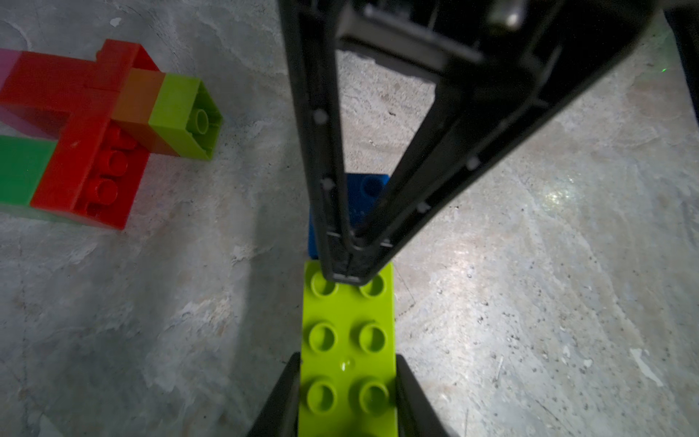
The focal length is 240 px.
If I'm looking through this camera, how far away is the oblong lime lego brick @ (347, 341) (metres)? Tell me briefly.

0.080 meters from the camera.

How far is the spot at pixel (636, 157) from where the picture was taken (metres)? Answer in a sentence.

It's 0.179 meters away.

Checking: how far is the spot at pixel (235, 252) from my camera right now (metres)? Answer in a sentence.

It's 0.143 meters away.

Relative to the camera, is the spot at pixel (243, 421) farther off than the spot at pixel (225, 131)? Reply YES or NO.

NO

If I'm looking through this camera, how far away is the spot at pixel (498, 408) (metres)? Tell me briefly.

Estimated at 0.132 meters.

